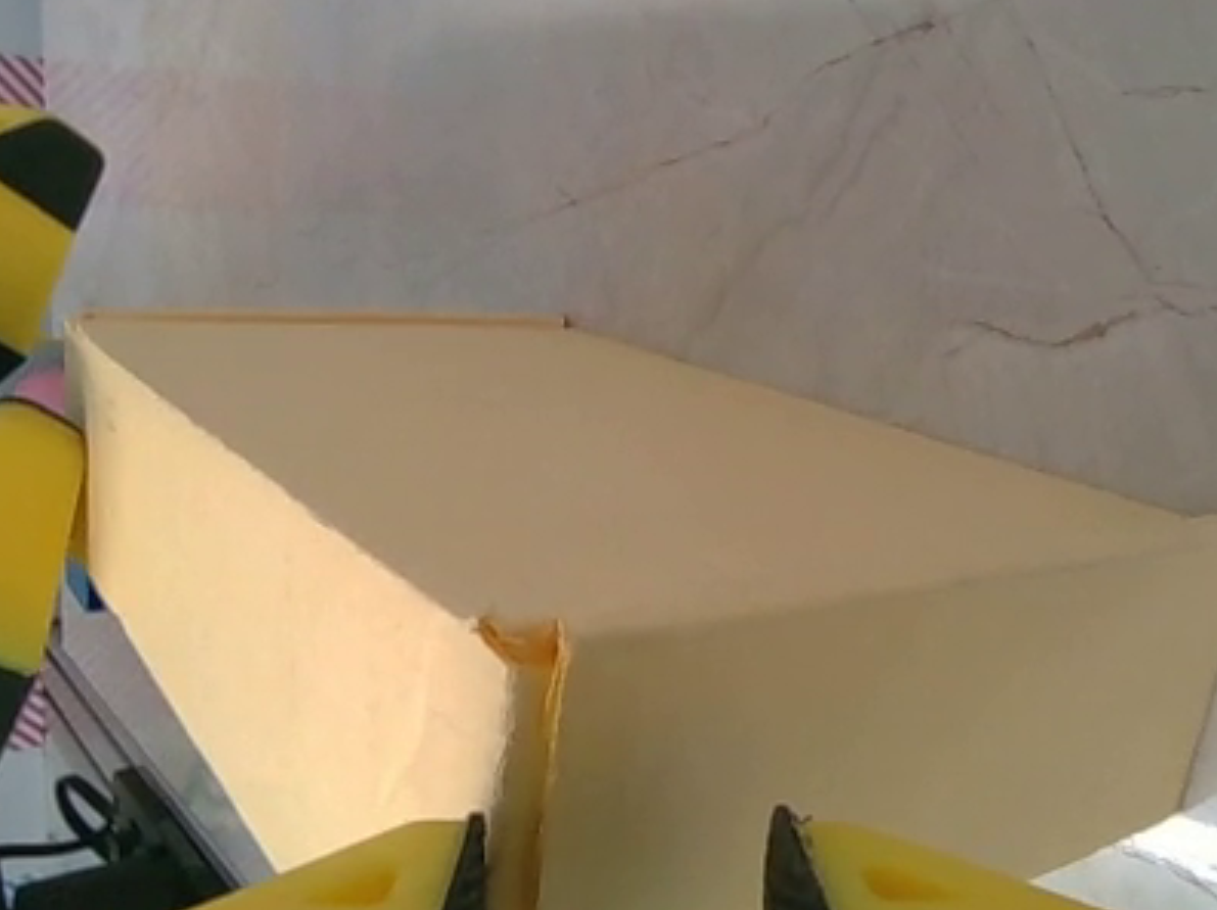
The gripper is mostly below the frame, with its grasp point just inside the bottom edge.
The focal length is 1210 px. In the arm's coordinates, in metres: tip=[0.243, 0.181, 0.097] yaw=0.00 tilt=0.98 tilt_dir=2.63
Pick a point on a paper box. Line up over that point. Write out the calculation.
Paper box: pixel (605, 595)
Spot straight below the gripper: (965, 776)
Gap right in the image ≈ -0.008 m
Gap up in the image ≈ 0.021 m
Image right, in the arm's axes = (cos(yaw), sin(yaw)) = (cos(0.00), sin(0.00)) = (1.000, 0.000)
Image up, in the arm's axes = (-sin(yaw), cos(yaw)) = (0.000, 1.000)
Move = gap right * image right + gap up * image up = -0.008 * (1.000, 0.000) + 0.021 * (0.000, 1.000) = (-0.008, 0.021) m
Target = tip + move = (0.243, 0.181) + (-0.008, 0.021) = (0.235, 0.202) m
Length of the move = sqrt((-0.008)^2 + 0.021^2) = 0.022 m
Lined up before the move (within 0.02 m)? 0.022 >= 0.02, so no
